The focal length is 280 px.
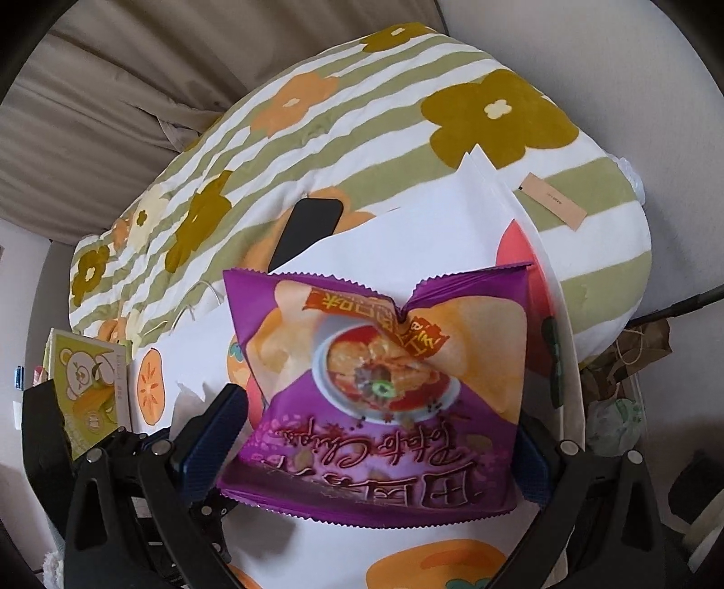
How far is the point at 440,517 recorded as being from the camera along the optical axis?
6.1 cm

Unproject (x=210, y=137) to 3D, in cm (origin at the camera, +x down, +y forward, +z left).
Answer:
(-59.9, 72.9, 53.2)

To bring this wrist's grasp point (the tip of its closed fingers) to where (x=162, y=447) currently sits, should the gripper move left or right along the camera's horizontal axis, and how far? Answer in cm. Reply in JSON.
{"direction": "left", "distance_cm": 6.2}

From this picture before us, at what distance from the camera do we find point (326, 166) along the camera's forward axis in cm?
47.3

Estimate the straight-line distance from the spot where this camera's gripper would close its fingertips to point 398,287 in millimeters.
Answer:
56

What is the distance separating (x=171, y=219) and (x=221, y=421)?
90.8cm

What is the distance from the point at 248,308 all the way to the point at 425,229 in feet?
0.357

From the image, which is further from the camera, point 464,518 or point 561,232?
point 561,232

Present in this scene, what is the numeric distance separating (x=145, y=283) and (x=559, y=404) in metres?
0.961

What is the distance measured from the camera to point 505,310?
81mm

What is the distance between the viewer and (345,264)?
0.167 metres

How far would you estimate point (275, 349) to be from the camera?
82mm

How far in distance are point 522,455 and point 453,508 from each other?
2.9 cm

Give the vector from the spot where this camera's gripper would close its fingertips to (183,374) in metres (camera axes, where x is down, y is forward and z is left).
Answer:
(0.025, 0.083, 0.165)

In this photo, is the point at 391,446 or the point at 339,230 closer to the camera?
the point at 391,446

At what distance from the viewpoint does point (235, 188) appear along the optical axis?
0.570m

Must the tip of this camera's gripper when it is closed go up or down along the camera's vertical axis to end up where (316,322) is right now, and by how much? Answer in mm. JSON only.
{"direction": "up", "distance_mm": 32}

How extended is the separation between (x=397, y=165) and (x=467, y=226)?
323 mm

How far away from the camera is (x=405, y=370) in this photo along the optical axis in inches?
2.91

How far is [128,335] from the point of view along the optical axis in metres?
0.643

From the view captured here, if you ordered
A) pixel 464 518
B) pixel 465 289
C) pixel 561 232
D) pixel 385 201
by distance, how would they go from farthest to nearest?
pixel 385 201
pixel 561 232
pixel 465 289
pixel 464 518

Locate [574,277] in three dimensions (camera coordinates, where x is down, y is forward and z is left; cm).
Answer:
(-3.6, 26.4, -26.1)

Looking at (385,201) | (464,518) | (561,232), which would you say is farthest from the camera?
(385,201)

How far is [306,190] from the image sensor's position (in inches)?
18.82

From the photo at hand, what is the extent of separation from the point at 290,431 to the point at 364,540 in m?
0.113

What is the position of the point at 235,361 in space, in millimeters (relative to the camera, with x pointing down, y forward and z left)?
(40, 191, 95)

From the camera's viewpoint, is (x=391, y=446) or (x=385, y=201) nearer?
(x=391, y=446)
